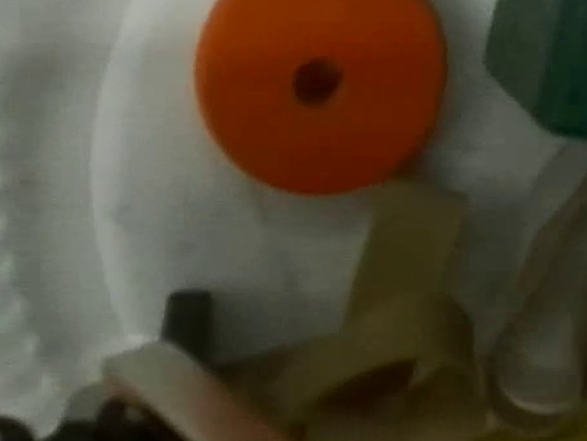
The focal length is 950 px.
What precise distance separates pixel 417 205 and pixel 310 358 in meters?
0.031

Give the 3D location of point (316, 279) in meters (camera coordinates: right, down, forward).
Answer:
(0.004, 0.010, 0.165)

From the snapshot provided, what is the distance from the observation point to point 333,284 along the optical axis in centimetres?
16.6

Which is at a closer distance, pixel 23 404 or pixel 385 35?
pixel 385 35

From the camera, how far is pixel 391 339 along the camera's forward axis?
0.154 m

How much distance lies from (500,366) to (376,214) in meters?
0.033

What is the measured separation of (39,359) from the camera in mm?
168

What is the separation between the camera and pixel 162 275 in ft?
0.541

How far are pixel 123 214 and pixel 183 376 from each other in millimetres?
42

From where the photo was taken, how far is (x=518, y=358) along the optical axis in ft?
0.520

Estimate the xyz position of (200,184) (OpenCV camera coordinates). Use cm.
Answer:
(-1.6, -0.6, 15.9)

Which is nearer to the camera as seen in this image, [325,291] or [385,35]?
[385,35]

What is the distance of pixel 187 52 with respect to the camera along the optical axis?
15.0 cm

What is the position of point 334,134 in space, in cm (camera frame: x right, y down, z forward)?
(0.6, -1.4, 14.9)

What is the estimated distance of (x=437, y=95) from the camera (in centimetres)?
14.7

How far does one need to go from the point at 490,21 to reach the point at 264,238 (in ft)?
0.167

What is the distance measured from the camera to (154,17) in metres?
0.148

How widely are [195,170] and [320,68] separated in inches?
1.08

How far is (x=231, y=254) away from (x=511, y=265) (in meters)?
0.048

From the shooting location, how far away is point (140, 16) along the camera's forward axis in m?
0.147
